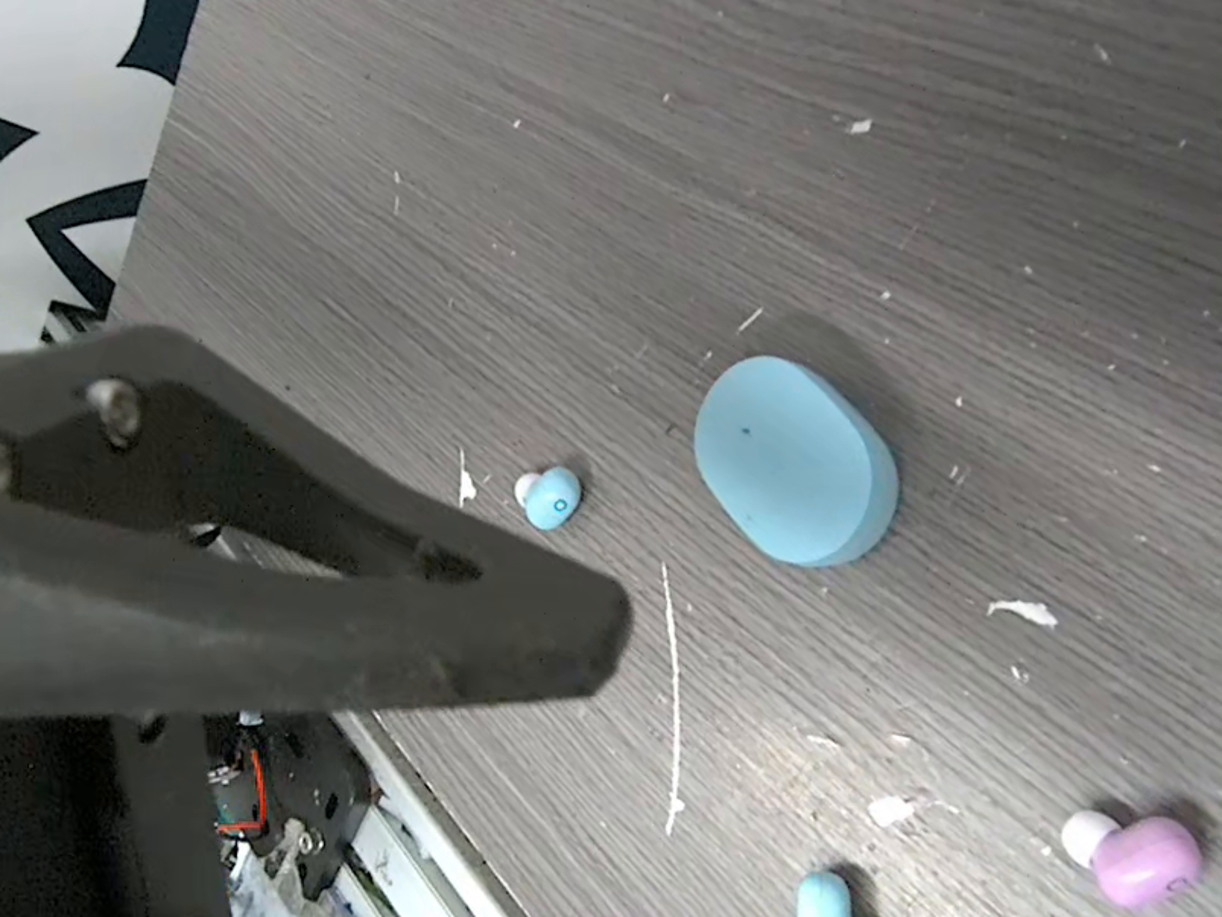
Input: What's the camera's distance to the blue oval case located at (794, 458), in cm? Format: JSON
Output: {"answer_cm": 27.5}
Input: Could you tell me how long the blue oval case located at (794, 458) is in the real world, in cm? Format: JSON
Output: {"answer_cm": 6.4}
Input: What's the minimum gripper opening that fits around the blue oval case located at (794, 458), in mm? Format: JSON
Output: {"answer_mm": 43}
